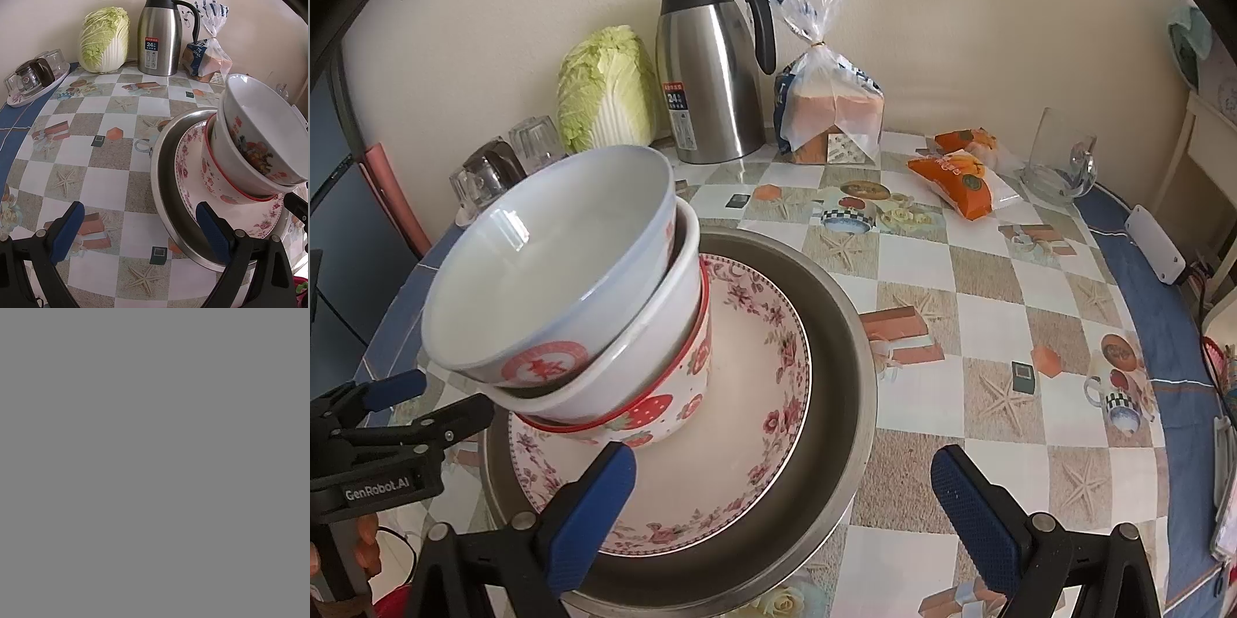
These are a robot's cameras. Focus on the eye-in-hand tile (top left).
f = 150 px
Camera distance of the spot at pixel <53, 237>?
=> 5.5 cm.
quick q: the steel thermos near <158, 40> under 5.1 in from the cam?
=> No.
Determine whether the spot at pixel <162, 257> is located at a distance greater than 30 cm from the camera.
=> No.
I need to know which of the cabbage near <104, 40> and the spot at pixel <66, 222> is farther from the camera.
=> The cabbage near <104, 40>.
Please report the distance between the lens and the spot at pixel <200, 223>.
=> 9.9 cm.
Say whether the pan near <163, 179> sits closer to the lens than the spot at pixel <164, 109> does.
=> Yes.
